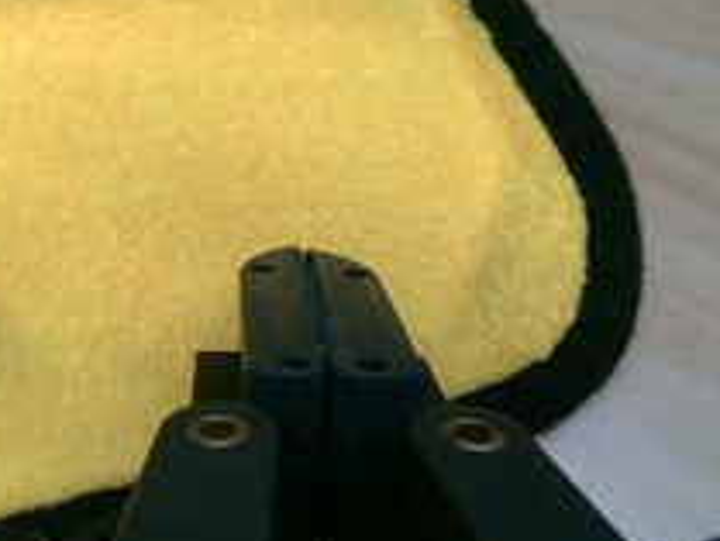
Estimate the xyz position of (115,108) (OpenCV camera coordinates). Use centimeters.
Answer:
(-4.0, -2.6, 11.7)

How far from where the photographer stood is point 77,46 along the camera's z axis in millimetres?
123

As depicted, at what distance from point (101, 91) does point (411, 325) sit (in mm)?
64

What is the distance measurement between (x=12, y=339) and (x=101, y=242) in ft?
0.060

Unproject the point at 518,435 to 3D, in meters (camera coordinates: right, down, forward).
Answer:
(0.014, 0.015, 0.071)

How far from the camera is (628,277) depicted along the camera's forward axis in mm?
131

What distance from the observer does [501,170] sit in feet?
0.390

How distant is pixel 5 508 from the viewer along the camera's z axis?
0.084m

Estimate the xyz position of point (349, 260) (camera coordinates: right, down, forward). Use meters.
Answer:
(-0.002, -0.001, 0.100)

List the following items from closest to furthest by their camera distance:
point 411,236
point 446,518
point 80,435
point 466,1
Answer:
point 446,518 → point 80,435 → point 411,236 → point 466,1

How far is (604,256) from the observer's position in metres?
0.126

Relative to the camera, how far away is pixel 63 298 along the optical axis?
0.096 meters

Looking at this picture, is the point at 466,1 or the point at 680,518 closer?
the point at 680,518

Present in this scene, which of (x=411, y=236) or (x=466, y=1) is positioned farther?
(x=466, y=1)

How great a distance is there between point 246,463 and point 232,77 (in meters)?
0.079

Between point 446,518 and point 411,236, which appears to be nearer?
point 446,518

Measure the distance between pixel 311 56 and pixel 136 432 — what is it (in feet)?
0.234

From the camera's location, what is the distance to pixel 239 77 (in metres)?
0.125

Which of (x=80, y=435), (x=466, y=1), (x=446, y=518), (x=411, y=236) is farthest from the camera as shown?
(x=466, y=1)

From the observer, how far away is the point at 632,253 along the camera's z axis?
0.133 meters

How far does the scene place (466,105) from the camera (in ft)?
0.416

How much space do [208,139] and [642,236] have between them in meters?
0.075
